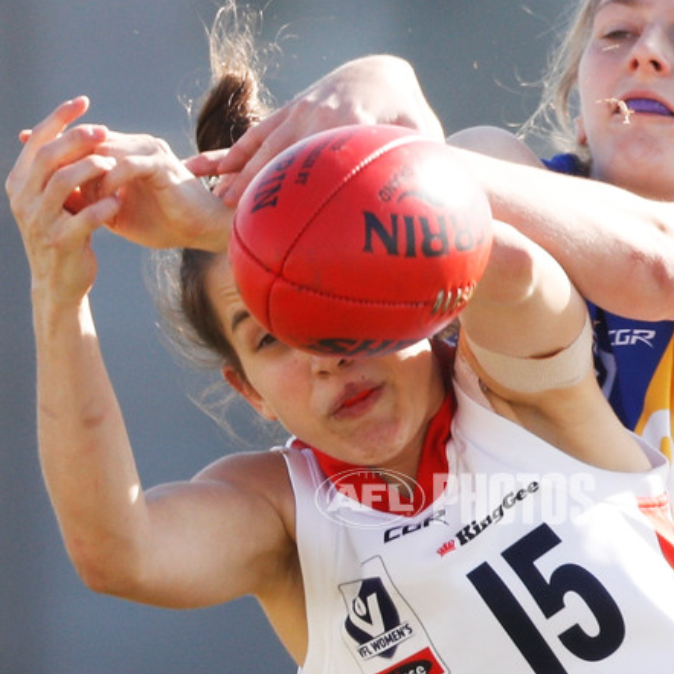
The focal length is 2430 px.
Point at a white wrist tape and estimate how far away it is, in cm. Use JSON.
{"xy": [539, 365], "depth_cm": 187.5}
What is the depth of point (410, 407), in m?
1.968
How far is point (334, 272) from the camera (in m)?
1.623
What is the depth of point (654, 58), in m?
2.192
